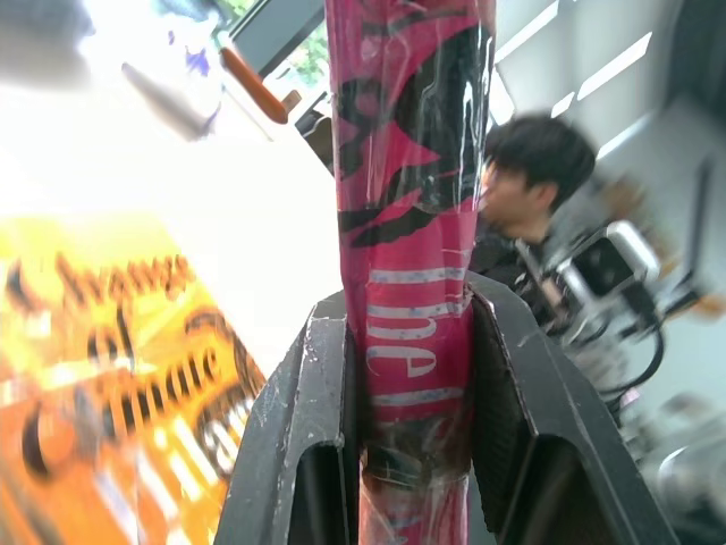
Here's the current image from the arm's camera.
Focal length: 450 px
Which is farther away in this picture, the surface at [150, 283] or the surface at [22, 372]? Reply in plain English.
The surface at [150, 283] lies farther out.
Camera-to-surface at [205, 148] range? Report lengths in millimeters. Reply in plain English.
The depth is 443 mm.
Would you say the surface at [449, 270] or the surface at [83, 41] is farther from the camera? Reply in plain English.
The surface at [83, 41], by depth.
the depth at the surface at [413, 292]? Report lengths in millimeters. Reply in plain English.
67 mm or so.
Estimate the distance from the camera to the surface at [57, 49]. Report lengths in millimeters. Reply in plain English.
338 mm from the camera.
